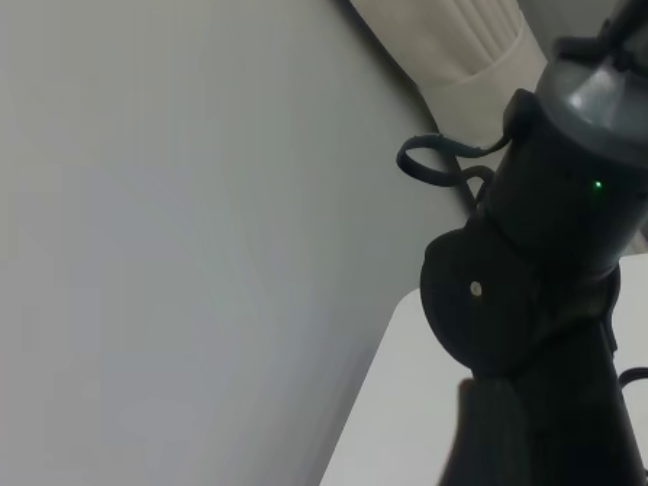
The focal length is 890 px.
1. Please report the distance between the lens and the point at <128, 415>. Round it. Answer in a sentence.
Relative to the camera, the point at <128, 415> sits at a depth of 71 cm.
2. Please report the distance between the lens and the point at <326, 478>. Round it. Answer in a sentence.
Relative to the camera, the point at <326, 478> sits at a depth of 77 cm.
3. Please report the distance between the lens and the point at <373, 110>. Round it. Answer in a sentence.
Relative to the camera, the point at <373, 110> sits at a depth of 105 cm.
